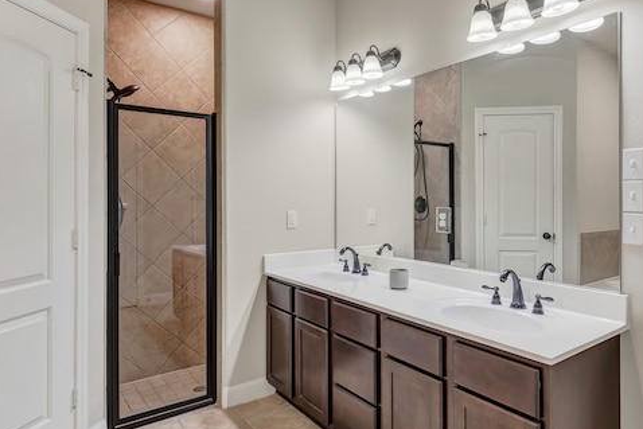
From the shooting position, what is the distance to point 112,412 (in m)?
2.67

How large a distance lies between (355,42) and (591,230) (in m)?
2.10

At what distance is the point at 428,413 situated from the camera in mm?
1795

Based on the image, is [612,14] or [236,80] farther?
[236,80]

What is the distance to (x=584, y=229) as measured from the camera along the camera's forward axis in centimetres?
179

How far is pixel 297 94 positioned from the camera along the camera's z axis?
3156mm

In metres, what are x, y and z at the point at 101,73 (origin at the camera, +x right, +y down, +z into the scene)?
(-1.21, -0.79, 2.47)

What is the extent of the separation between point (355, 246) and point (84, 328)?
1.70 metres

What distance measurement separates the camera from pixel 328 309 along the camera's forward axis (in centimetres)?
244

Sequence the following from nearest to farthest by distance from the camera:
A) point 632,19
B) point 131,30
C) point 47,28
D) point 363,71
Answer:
point 632,19, point 47,28, point 363,71, point 131,30

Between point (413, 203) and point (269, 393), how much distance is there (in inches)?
64.5

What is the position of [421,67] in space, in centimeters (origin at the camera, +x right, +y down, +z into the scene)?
(62, -90, 256)

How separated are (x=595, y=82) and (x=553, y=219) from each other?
0.62 metres

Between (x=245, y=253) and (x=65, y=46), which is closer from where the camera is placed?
(x=65, y=46)

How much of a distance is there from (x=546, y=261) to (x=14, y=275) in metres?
2.39

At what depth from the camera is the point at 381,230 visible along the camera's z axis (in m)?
2.98

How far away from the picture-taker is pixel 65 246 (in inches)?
89.9

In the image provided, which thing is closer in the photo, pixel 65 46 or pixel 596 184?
pixel 596 184

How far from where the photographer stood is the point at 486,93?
217 centimetres

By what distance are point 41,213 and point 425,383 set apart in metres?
1.89

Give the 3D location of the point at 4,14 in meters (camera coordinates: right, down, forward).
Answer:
(-1.34, -0.86, 1.92)

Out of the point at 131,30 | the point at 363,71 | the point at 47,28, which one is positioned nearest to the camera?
the point at 47,28

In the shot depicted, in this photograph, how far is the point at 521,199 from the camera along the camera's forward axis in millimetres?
2057
